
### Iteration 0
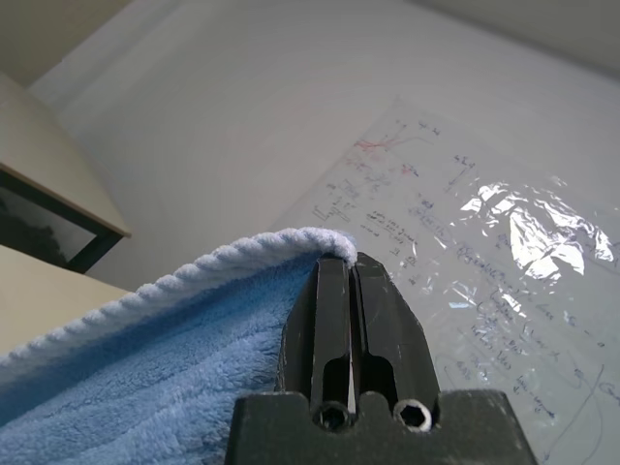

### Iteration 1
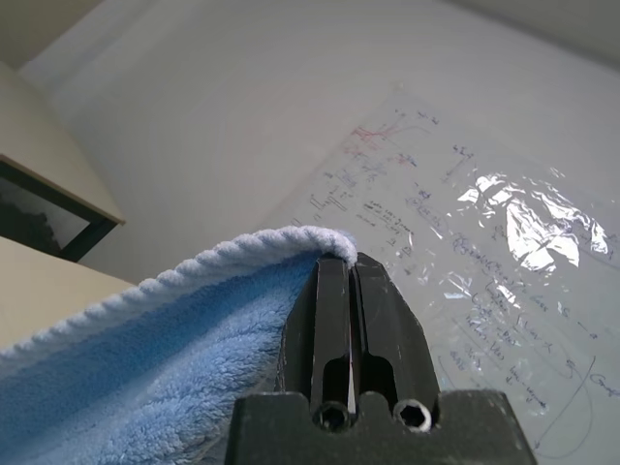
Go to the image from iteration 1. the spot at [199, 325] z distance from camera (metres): 0.133
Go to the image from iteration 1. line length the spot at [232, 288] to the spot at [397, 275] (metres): 0.920

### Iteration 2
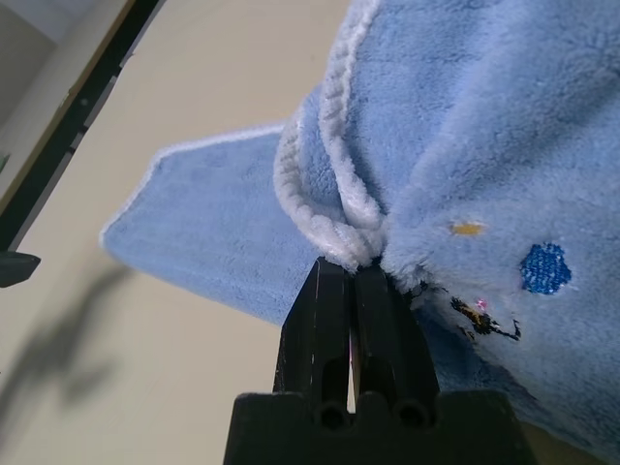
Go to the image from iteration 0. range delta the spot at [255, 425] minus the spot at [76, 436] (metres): -0.057
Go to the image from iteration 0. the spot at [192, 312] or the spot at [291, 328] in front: spot at [291, 328]
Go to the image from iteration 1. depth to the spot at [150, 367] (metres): 0.131
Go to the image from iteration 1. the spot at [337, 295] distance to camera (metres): 0.098
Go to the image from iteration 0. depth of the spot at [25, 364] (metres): 0.121
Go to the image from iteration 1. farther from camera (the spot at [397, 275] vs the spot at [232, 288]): spot at [397, 275]
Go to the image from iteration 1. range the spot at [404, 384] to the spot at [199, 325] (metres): 0.083
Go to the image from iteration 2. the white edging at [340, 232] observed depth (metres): 0.115
